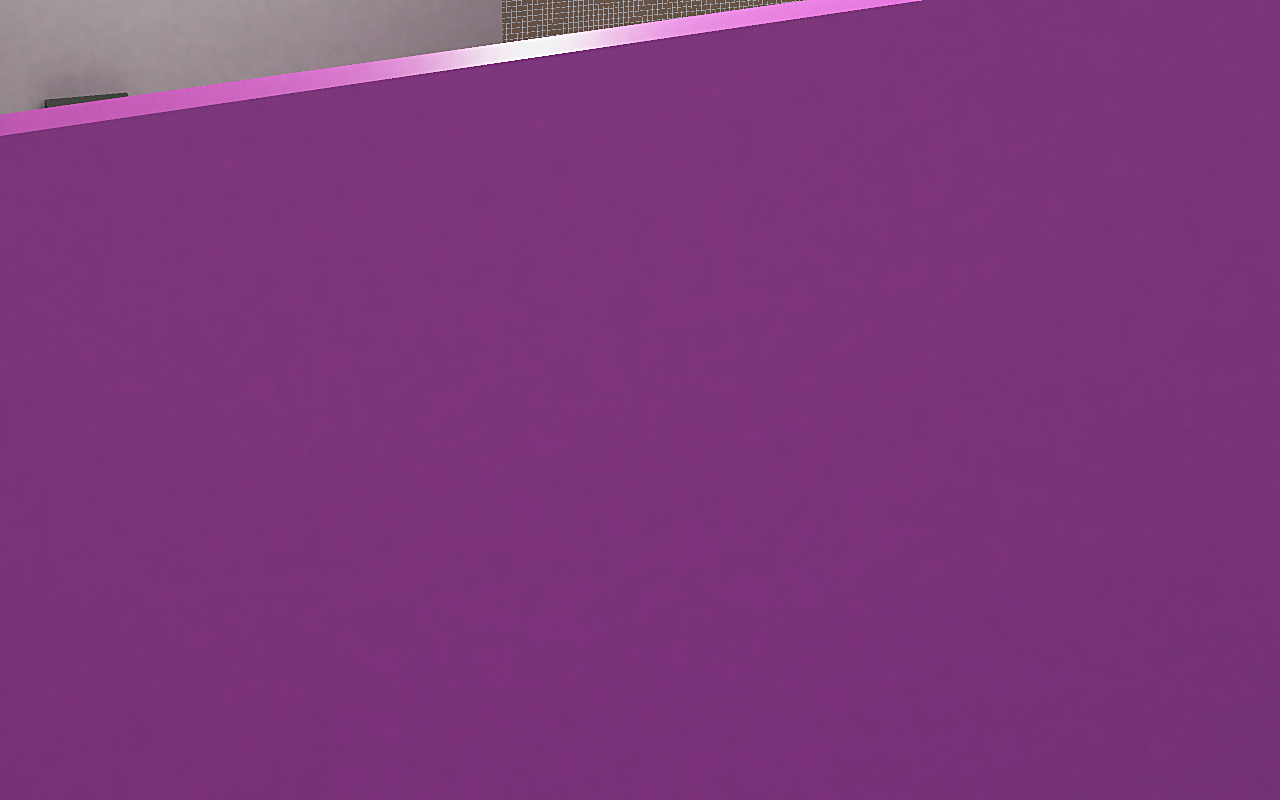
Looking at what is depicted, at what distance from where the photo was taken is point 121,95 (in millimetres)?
1341

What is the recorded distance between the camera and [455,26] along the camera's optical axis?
4.649 feet

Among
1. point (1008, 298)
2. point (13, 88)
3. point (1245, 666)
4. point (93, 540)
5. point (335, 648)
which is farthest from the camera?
point (13, 88)

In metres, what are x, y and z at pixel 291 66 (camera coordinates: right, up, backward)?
(-0.246, 0.236, -1.385)

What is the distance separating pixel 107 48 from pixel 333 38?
0.156 metres

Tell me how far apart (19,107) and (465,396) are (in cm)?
78.6

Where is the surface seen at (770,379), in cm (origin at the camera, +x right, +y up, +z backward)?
(4.8, 0.8, -72.8)

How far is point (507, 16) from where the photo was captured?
4.808 metres

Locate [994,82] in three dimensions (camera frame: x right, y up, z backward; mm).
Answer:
(133, 119, -733)

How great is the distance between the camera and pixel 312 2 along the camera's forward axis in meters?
1.372

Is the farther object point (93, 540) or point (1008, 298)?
point (1008, 298)

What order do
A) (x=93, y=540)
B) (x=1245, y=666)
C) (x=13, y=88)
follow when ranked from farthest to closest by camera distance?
(x=13, y=88) → (x=1245, y=666) → (x=93, y=540)

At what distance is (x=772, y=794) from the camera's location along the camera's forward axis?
32.08 inches

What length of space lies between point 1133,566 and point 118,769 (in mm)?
469

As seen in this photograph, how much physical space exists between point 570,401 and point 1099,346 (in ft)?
0.847

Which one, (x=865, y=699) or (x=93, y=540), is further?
(x=865, y=699)

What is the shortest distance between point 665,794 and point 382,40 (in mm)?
771

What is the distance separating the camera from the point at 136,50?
134.1 cm

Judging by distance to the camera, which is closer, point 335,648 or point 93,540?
point 93,540

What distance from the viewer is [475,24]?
1422mm

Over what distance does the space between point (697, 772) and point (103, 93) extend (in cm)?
77.1

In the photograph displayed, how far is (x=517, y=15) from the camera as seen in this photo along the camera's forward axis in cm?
481.7

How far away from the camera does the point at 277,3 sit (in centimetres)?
136.3
